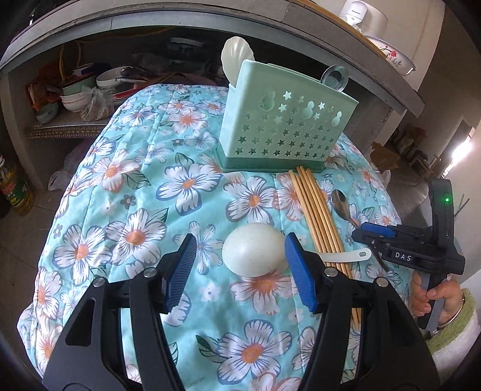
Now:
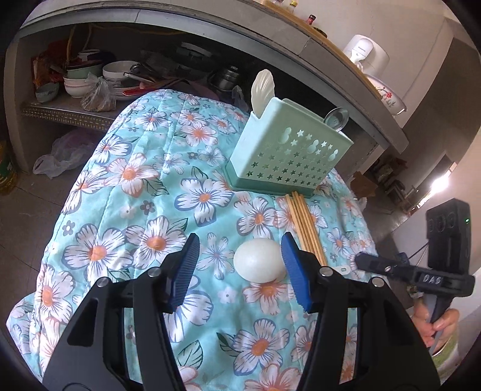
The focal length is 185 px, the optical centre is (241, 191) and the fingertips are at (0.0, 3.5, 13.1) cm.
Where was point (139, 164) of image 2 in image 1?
[121, 160]
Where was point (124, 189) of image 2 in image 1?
[104, 186]
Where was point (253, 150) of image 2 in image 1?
[235, 123]
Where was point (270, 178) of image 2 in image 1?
[265, 154]
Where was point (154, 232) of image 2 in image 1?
[134, 225]
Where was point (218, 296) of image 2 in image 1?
[199, 293]
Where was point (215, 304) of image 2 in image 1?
[193, 303]
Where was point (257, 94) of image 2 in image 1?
[232, 62]
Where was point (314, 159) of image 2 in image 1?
[314, 126]
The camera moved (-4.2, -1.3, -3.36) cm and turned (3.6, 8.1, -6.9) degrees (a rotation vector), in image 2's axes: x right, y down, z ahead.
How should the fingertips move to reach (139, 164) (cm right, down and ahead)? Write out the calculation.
In image 1: (121, 160)
Lens distortion: too large to triangulate
Estimated depth ≈ 20.8 cm
Right of the camera ≈ -13.0 cm
Down from the camera ≈ -3.4 cm
From the fingertips = (right, down, depth) − fingertips = (-13.0, -3.4, 20.8) − (0.0, 3.5, 13.1) = (-13.0, -6.9, 7.7) cm
Between the fingers? no
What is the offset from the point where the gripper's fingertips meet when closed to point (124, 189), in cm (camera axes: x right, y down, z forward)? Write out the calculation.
In image 1: (104, 186)
Lens distortion: too large to triangulate
Estimated depth ≈ 17.6 cm
Right of the camera ≈ -13.1 cm
Down from the camera ≈ -0.3 cm
From the fingertips = (right, down, depth) − fingertips = (-13.1, -0.3, 17.6) − (0.0, 3.5, 13.1) = (-13.1, -3.8, 4.5) cm
Between the fingers? no
